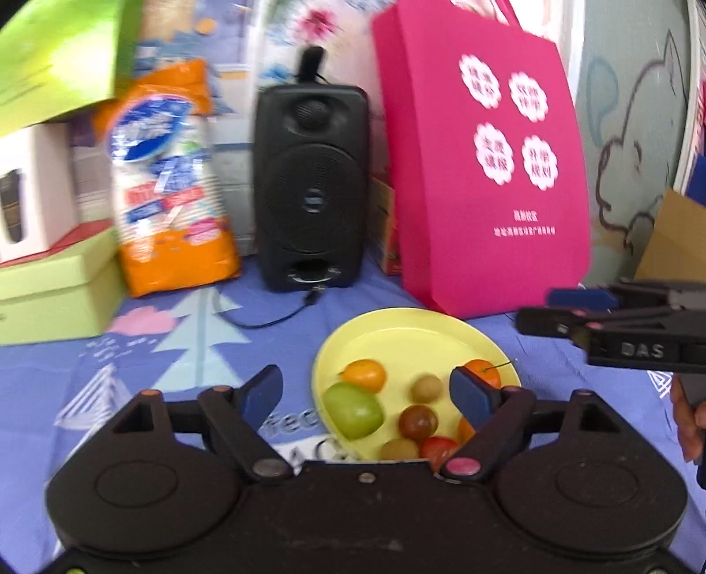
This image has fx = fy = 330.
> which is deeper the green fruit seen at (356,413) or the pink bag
The pink bag.
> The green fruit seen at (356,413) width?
3.6 cm.
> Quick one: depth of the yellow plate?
33.2 cm.
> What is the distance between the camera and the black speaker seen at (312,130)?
30.1 cm.
